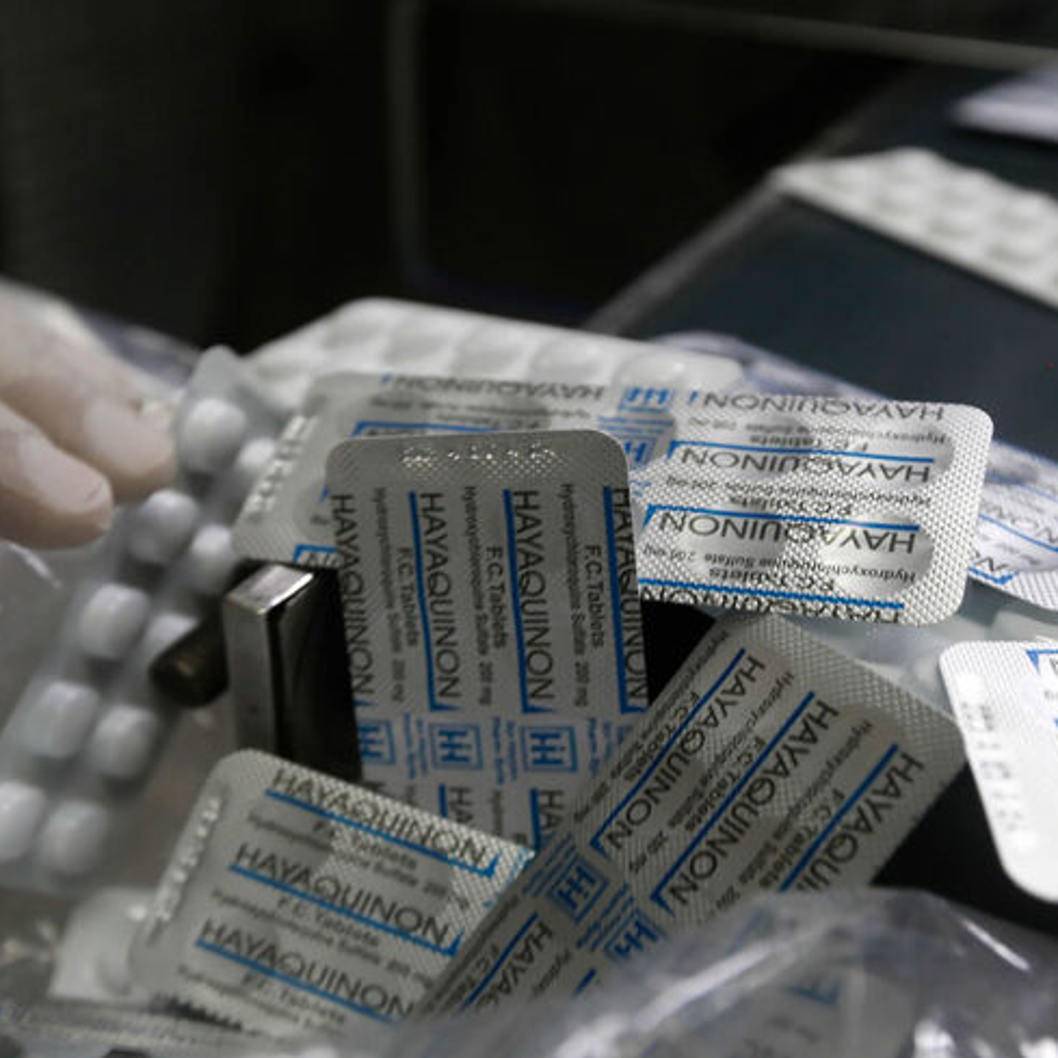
Input: Actual length of the blister pack near (x=697, y=485), please. Tell me briefly.
Output: Around 100 millimetres, longest side.
